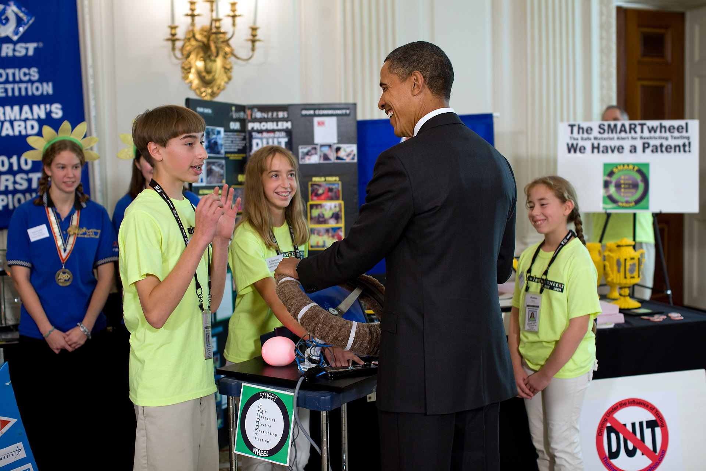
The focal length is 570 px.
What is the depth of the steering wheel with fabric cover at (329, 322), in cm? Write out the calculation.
Edge pixels: (275, 290), (384, 290)
Real span ≈ 31.9 cm
Span in the image = 384 - 275 = 109 px
Distance from the camera = focal length * real span / span in the image = 570 * 31.9 / 109 = 166.8 cm
